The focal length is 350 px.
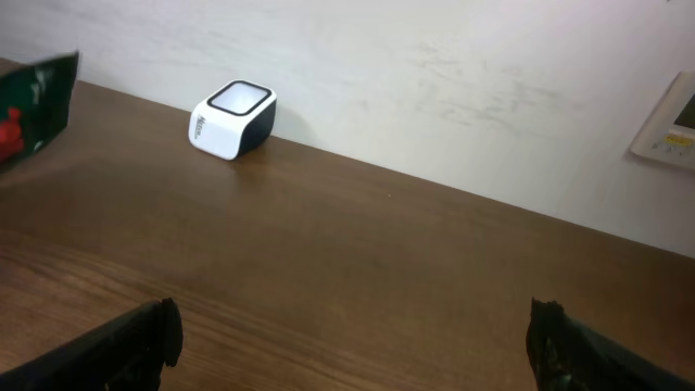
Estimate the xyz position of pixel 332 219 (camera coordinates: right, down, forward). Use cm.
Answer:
(-1.5, 3.3, 45.2)

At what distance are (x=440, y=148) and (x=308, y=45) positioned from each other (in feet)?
0.899

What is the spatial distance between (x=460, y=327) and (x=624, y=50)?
0.450m

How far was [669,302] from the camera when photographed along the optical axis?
0.464 meters

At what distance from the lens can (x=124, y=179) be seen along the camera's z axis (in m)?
0.426

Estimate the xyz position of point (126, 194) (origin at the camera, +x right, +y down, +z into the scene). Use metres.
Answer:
(-0.250, 0.001, 0.401)

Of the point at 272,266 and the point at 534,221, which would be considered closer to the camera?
the point at 272,266

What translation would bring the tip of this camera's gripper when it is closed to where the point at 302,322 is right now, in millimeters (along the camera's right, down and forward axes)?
(-36, 75, 208)

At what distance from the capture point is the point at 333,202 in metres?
0.490

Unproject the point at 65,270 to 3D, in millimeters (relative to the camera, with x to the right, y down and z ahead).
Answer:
(-235, 65, 293)

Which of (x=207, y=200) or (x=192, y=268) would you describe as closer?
(x=192, y=268)

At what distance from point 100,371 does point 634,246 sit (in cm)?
74.9

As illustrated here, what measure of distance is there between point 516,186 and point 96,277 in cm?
59.4

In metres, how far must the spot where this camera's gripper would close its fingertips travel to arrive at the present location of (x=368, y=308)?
0.250

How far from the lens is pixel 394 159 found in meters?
0.622

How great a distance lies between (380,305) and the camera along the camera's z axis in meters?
0.340

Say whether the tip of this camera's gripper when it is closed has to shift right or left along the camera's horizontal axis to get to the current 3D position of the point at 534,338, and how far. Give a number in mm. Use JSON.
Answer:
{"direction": "right", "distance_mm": 49}

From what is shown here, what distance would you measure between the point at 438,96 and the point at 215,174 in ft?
1.176

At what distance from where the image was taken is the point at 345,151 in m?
0.633

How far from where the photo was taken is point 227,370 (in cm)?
25.1

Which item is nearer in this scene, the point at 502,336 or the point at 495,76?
the point at 502,336

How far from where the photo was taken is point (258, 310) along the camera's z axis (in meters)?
0.303

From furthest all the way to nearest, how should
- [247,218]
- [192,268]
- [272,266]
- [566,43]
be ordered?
1. [566,43]
2. [247,218]
3. [272,266]
4. [192,268]

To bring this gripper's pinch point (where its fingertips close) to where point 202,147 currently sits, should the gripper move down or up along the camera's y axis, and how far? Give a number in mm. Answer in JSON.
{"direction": "up", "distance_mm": 105}

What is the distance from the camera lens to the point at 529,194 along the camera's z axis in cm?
60.2

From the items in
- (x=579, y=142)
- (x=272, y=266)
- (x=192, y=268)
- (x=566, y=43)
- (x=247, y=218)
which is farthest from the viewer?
(x=579, y=142)

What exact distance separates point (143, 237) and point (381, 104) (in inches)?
15.73
